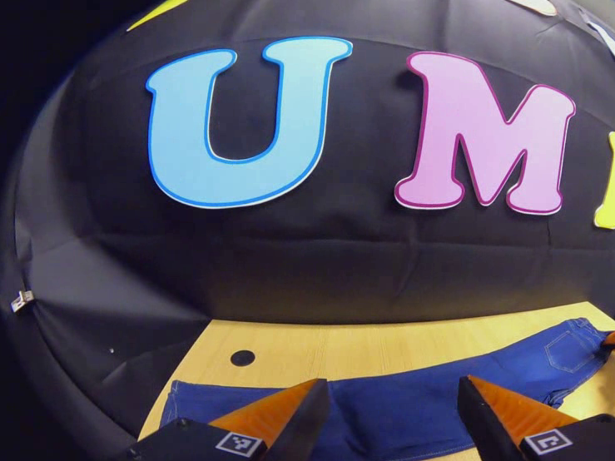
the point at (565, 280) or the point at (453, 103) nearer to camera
point at (453, 103)
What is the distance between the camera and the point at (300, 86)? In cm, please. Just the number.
35.7
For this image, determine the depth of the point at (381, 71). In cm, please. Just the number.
34.0
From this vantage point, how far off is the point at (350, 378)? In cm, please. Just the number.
41.3
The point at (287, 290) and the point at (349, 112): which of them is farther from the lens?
point at (287, 290)
